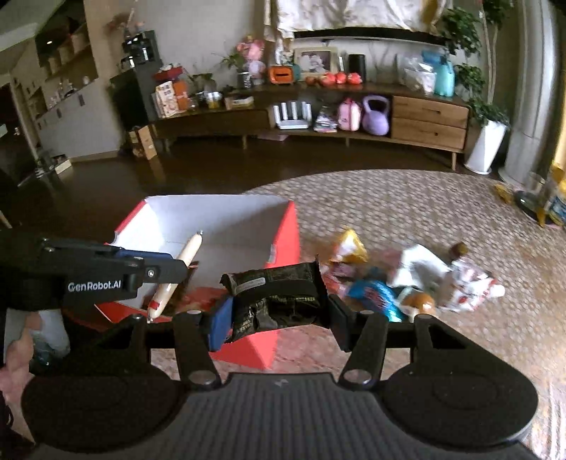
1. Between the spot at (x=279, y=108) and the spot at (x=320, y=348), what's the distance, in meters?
1.829 m
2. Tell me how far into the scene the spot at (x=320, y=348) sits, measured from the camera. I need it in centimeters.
30.9 cm
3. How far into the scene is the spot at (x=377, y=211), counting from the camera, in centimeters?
49.2 cm
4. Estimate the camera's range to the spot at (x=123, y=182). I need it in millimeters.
1999 mm
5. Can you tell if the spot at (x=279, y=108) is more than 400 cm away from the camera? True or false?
false
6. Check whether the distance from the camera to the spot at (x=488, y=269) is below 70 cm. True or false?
true
